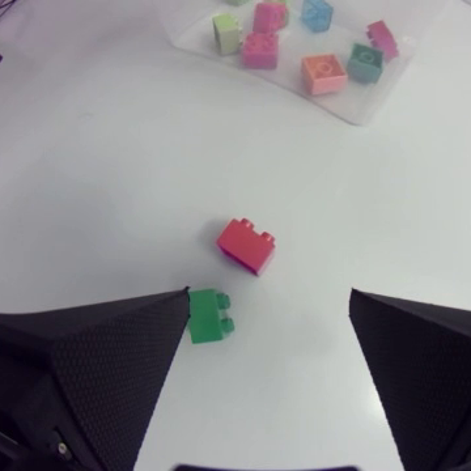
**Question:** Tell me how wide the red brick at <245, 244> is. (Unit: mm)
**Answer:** 22 millimeters.

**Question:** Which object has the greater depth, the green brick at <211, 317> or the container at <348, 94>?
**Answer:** The container.

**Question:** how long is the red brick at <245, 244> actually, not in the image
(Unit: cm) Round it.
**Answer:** 3 centimeters.

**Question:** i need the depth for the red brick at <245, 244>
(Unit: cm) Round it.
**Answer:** 18 centimeters.

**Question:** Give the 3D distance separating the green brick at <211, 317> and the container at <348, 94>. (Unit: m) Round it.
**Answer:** 0.22 meters.

